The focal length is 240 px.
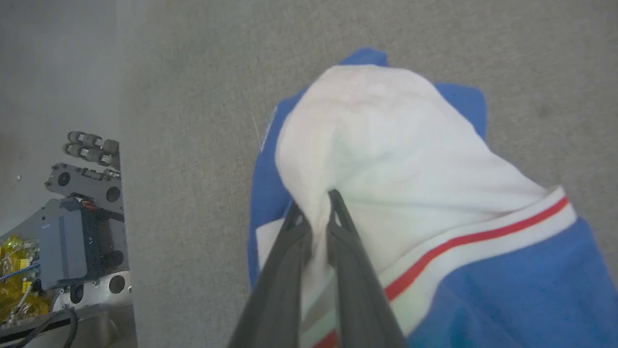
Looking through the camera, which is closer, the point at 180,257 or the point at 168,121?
the point at 180,257

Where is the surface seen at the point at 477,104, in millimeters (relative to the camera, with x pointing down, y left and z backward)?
(-42, -104, -146)

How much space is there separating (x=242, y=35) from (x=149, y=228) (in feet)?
0.501

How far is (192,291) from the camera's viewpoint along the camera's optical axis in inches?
5.55

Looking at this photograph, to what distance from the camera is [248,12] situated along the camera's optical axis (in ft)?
0.610

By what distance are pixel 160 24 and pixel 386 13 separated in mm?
185

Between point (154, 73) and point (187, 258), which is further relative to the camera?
point (154, 73)

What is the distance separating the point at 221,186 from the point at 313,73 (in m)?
0.096

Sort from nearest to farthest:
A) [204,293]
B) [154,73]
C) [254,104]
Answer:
[204,293] → [254,104] → [154,73]

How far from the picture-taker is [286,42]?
0.567 feet

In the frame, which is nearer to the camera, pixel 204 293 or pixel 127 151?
pixel 204 293

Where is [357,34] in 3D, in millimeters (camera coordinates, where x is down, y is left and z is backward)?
(-99, -35, -168)

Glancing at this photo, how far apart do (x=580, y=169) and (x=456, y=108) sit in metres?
0.079

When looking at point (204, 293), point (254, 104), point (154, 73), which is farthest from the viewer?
point (154, 73)

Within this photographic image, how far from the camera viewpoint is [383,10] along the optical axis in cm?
17.3

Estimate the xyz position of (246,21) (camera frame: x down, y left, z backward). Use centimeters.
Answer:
(-11.8, 4.8, -18.4)

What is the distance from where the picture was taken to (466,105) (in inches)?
5.72

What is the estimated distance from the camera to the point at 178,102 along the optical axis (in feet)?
0.575

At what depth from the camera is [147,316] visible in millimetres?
142

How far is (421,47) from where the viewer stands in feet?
0.530

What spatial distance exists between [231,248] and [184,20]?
0.189 m

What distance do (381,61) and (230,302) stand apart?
0.172 meters

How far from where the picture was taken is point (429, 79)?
6.06 inches
